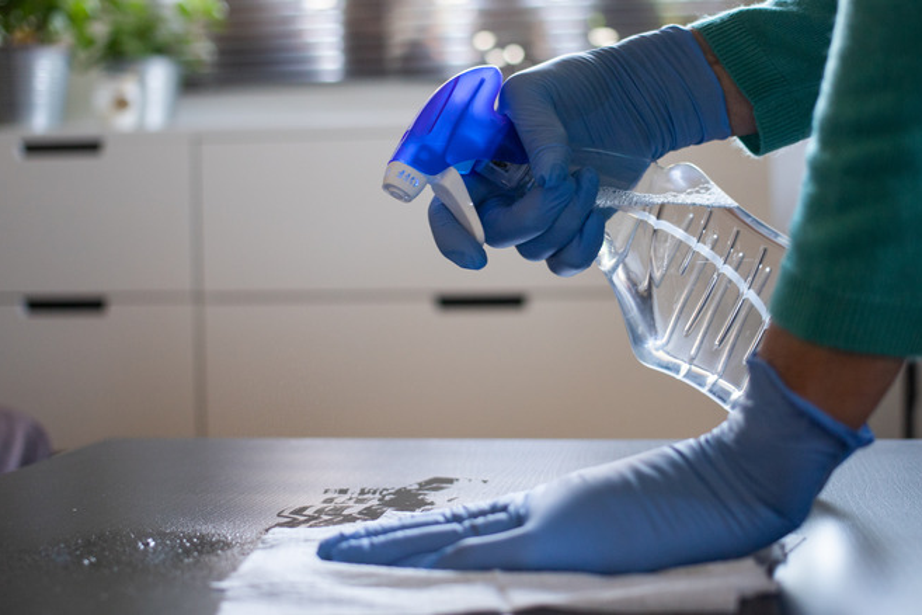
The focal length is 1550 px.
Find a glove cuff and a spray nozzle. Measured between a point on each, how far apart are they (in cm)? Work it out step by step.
Glove cuff: pixel (678, 86), depth ≈ 73.2 cm
Spray nozzle: pixel (453, 143), depth ≈ 65.5 cm
Gap across the image ≈ 11.3 cm
Depth gap = 73.2 − 65.5 = 7.7 cm
Distance = √(gap across the image² + depth gap²) = √(11.3² + 7.7²) = 13.7 cm
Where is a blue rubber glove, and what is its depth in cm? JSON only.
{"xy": [637, 501], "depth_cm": 55.9}
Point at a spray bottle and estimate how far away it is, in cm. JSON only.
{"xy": [644, 246], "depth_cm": 74.0}
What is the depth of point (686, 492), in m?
0.562
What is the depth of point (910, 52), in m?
0.541
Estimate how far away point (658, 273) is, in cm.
73.2
